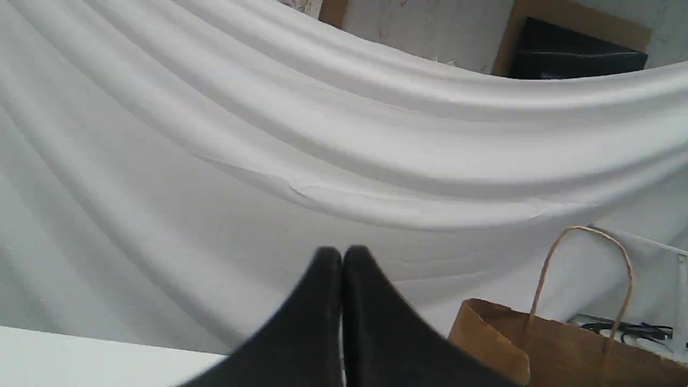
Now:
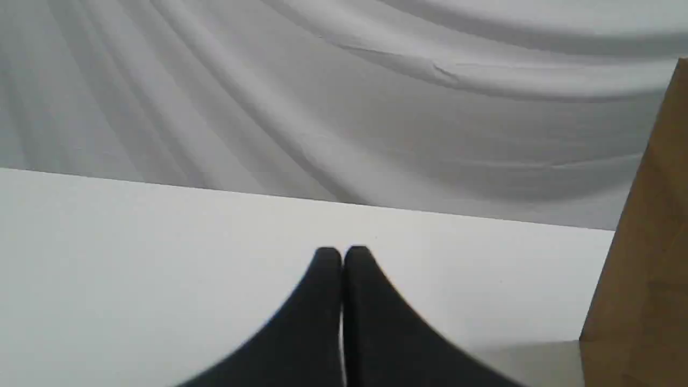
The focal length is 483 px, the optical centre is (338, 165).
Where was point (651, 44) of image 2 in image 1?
[472, 188]
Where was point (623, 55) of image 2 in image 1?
[450, 194]
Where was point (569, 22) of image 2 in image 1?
[408, 162]
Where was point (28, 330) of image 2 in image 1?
out of view
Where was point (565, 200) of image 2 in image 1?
hidden
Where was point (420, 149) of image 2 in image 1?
[270, 262]
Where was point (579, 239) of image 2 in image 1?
out of view
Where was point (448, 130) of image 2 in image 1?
[298, 246]
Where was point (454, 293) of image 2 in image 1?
out of view
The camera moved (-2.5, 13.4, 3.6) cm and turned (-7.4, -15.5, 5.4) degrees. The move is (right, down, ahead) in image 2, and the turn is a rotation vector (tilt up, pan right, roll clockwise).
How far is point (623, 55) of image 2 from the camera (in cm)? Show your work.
Match in image 1: (450, 194)
Lens distortion: small
Corrected for the turn = (450, 194) rotated by (7.4, 15.5, -5.4) degrees = (601, 112)
Disparity in y = 112 - 55 = 57 px
Pixels from centre = 112 - 165 = -53 px
Depth = (focal length · move down - pixels from centre · move ahead) / disparity = (483 · 13.4 - (-53) · 3.6) / 57 = (6472.2 - (-190.8)) / 57 = 6663 / 57 = 116.9 cm
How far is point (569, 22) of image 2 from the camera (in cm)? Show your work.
Match in image 1: (408, 162)
Lens distortion: small
Corrected for the turn = (408, 162) rotated by (7.4, 15.5, -5.4) degrees = (548, 82)
Disparity in y = 82 - 22 = 60 px
Pixels from centre = 82 - 165 = -83 px
Depth = (focal length · move down - pixels from centre · move ahead) / disparity = (483 · 13.4 - (-83) · 3.6) / 60 = (6472.2 - (-298.8)) / 60 = 6771 / 60 = 112.8 cm
